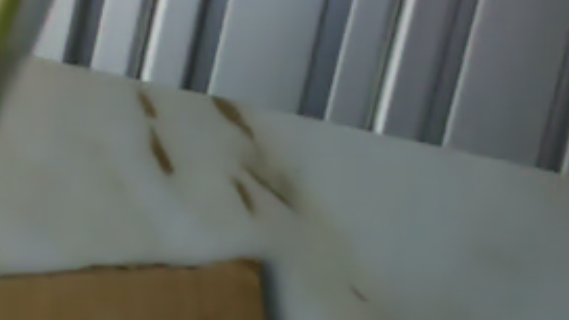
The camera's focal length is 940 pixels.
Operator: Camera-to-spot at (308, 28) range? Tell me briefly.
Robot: Estimated at 314mm.
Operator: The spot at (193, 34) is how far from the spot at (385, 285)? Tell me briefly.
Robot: They're about 105mm apart.
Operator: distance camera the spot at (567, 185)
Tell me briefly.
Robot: The camera is 318mm from the spot at (567, 185).
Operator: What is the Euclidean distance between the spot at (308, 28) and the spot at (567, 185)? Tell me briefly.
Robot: Straight line: 99mm.
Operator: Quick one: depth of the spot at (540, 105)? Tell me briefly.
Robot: Depth: 319mm.
